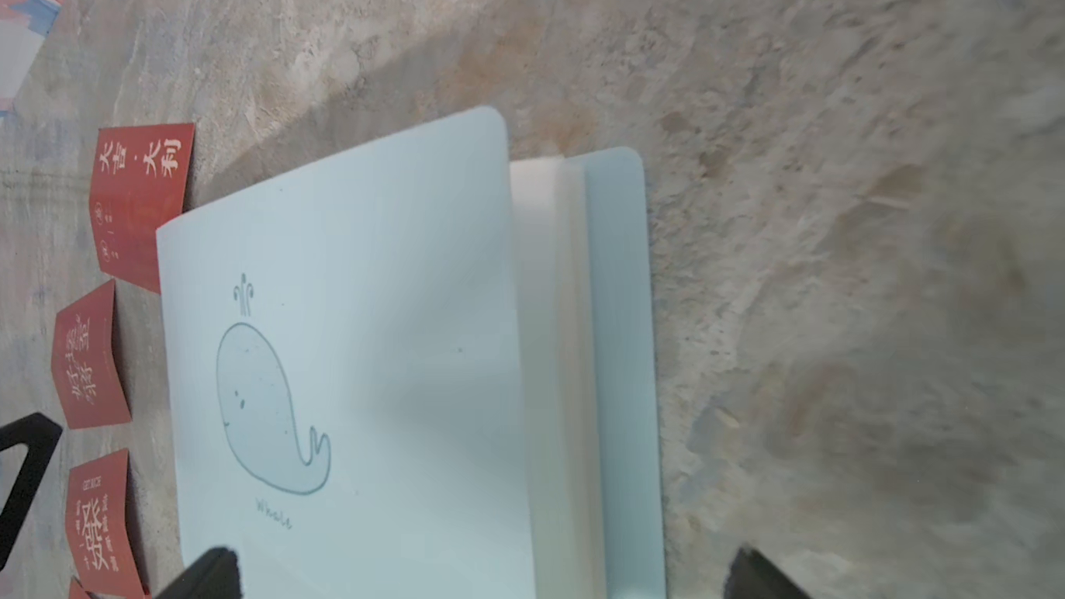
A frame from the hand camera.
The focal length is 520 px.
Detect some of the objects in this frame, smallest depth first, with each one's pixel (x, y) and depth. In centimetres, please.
- red paper card: [140, 175], 31.6 cm
- red paper card: [95, 521], 37.9 cm
- red paper card: [88, 384], 38.4 cm

